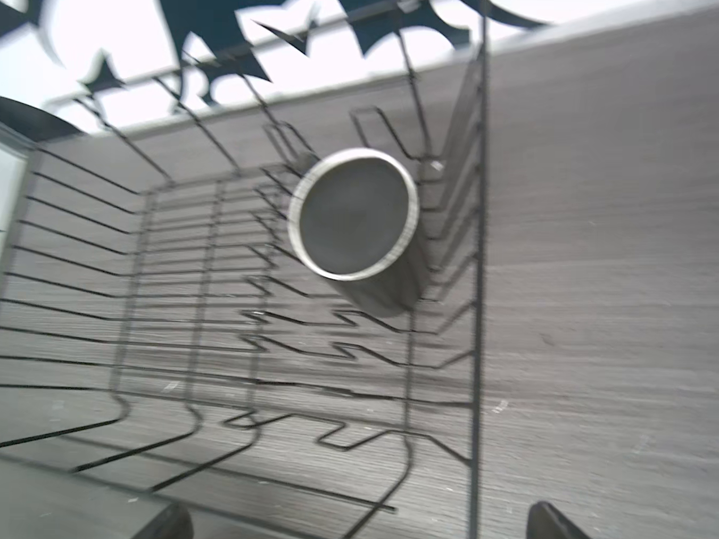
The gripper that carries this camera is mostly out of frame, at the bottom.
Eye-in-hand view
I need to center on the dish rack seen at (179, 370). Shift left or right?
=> left
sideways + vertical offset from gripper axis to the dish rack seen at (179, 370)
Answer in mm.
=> 205 to the left and 139 down
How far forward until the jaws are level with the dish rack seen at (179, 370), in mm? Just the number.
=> 261
